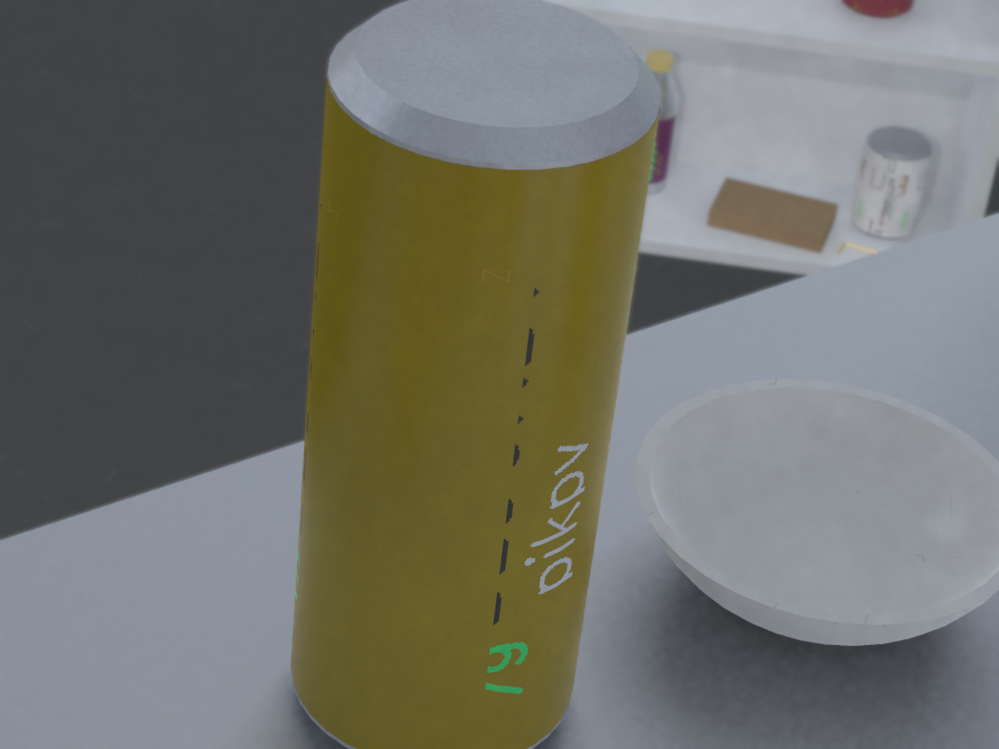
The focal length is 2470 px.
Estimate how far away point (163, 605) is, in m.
0.48
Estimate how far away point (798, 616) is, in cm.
46.1
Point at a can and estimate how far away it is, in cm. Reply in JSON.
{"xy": [464, 366], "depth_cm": 39.2}
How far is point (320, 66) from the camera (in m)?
3.05
